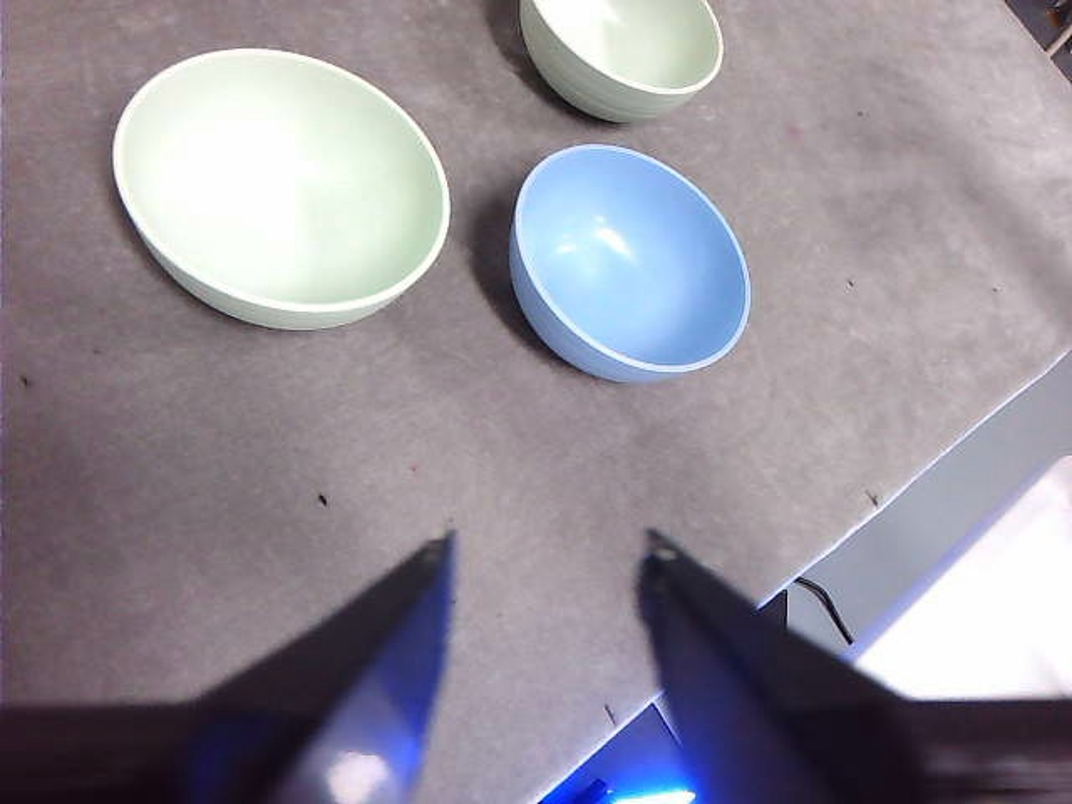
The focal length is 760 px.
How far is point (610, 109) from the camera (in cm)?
48.4
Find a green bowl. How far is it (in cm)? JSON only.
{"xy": [282, 186], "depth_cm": 38.3}
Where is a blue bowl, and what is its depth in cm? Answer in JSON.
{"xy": [632, 258], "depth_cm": 45.0}
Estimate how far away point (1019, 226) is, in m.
0.67
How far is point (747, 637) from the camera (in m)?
0.08
